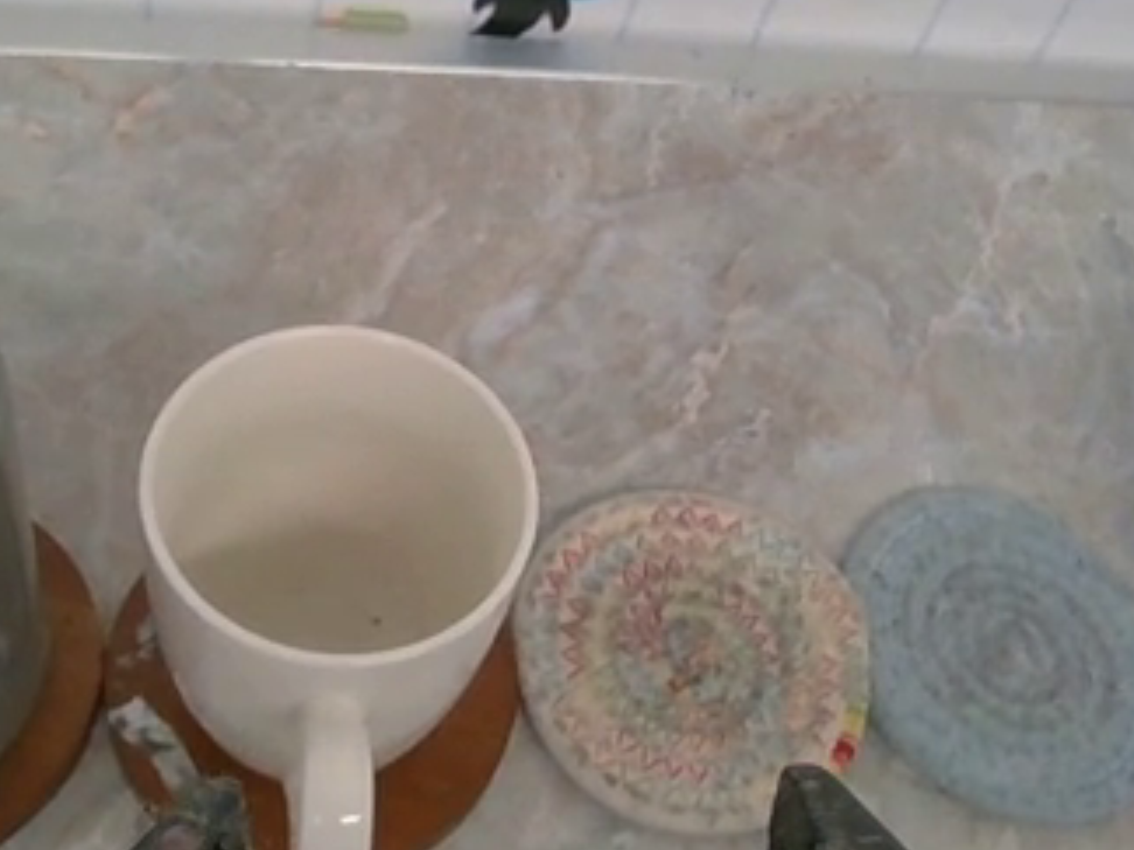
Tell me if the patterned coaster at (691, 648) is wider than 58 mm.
Yes
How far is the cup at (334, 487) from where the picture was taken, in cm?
Approximately 34.0 cm.
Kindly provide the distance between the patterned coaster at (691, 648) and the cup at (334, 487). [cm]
It comes to 12.2 cm.
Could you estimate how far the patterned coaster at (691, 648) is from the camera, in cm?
That's 39.5 cm.
